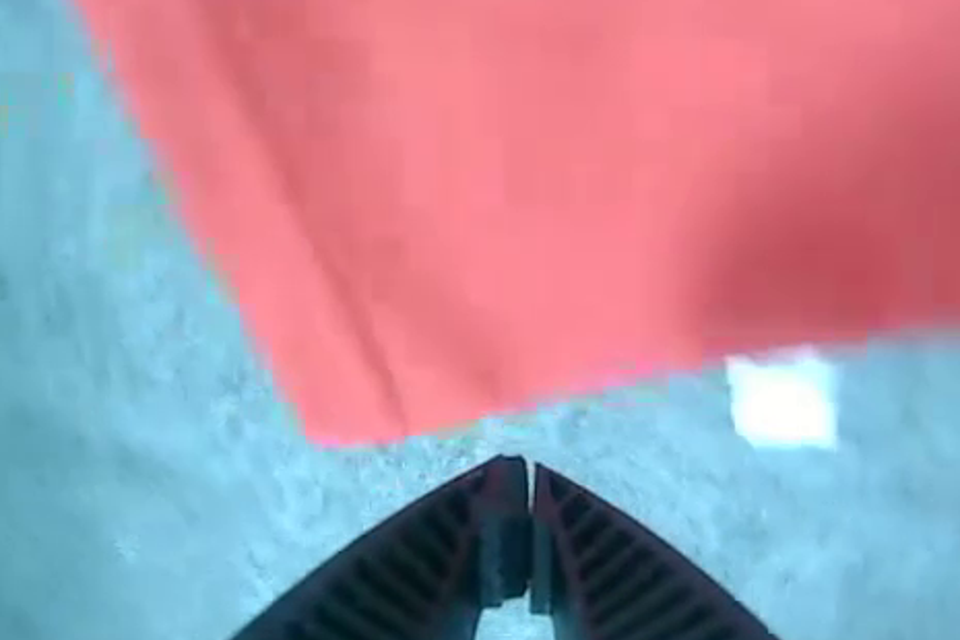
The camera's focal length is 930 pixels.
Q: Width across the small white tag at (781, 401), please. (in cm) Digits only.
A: 2.2
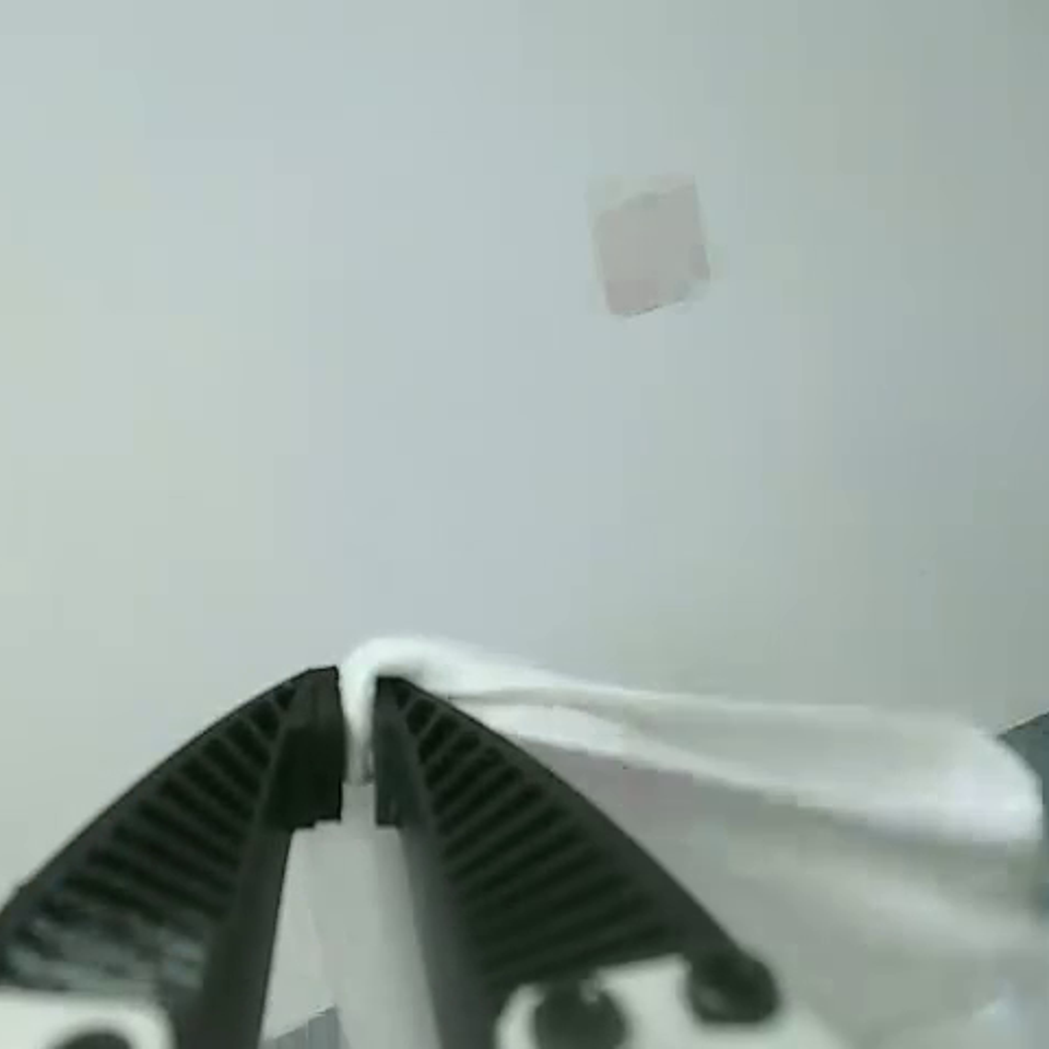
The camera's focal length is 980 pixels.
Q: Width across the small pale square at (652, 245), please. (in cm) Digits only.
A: 5.6
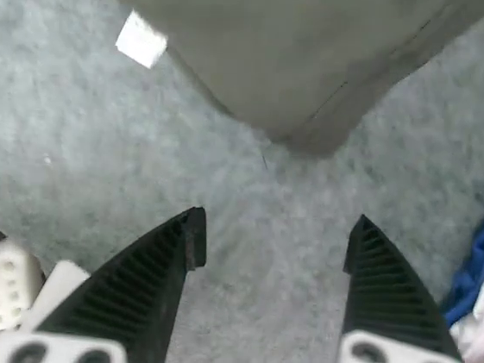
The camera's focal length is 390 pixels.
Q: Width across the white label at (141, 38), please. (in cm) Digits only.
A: 1.7
